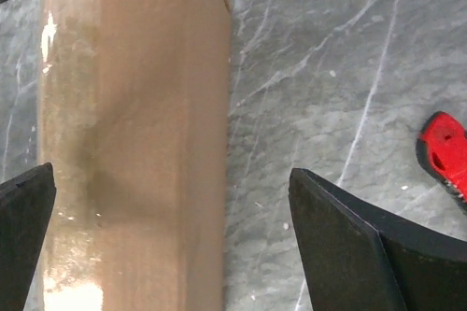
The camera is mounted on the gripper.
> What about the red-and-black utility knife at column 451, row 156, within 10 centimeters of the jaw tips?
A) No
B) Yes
A
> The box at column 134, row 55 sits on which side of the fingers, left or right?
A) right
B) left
B
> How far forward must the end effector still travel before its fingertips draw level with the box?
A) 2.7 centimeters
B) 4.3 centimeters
B
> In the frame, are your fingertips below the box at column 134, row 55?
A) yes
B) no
A
